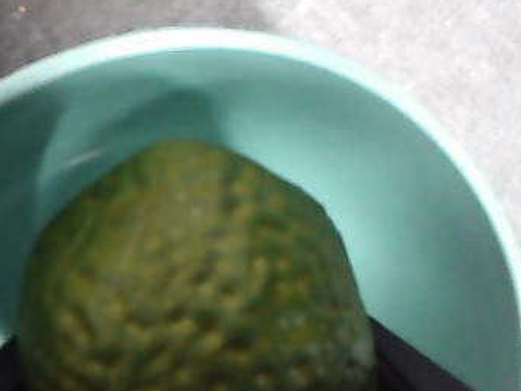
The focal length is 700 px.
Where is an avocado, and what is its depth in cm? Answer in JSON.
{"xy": [198, 353], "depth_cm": 7.6}
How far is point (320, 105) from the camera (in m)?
0.123
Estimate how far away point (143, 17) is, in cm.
15.7
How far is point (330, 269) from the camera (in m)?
0.088
